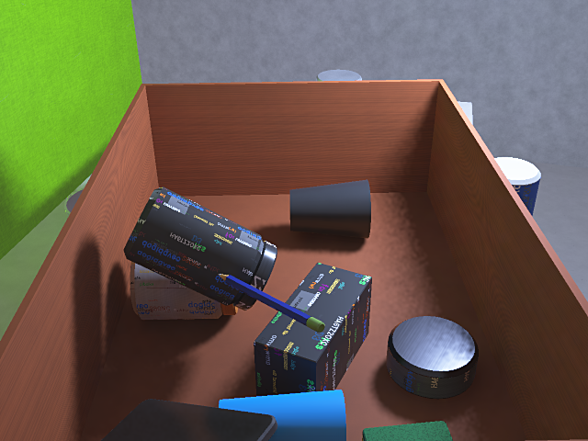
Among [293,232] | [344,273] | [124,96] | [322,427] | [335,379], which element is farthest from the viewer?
[124,96]

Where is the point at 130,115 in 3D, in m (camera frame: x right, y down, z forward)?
(-0.194, -0.124, 0.766)

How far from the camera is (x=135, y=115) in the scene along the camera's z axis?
0.794 meters

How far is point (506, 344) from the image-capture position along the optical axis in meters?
0.608

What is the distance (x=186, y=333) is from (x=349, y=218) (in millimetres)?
246

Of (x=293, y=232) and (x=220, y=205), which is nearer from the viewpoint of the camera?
(x=293, y=232)

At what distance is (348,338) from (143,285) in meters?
0.211

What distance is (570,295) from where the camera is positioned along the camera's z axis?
46.9 centimetres

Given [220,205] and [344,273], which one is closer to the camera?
[344,273]

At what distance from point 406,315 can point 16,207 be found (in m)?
0.651

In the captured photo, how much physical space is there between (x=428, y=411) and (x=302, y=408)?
0.469 ft

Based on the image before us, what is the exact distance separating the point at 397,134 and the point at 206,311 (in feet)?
1.279

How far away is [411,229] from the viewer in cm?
85.6

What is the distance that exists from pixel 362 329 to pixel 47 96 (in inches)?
27.77

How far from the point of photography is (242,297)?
59.7cm

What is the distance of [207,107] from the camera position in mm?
870

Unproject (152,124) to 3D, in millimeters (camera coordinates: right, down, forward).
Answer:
(-192, -131, 881)

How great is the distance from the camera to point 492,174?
640 millimetres

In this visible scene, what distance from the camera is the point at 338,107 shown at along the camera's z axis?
0.874m

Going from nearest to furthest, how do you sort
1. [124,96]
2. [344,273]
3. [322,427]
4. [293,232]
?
[322,427] → [344,273] → [293,232] → [124,96]

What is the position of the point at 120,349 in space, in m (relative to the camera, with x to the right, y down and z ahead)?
(-0.177, 0.132, 0.662)

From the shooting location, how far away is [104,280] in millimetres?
647

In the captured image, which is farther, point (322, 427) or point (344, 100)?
point (344, 100)
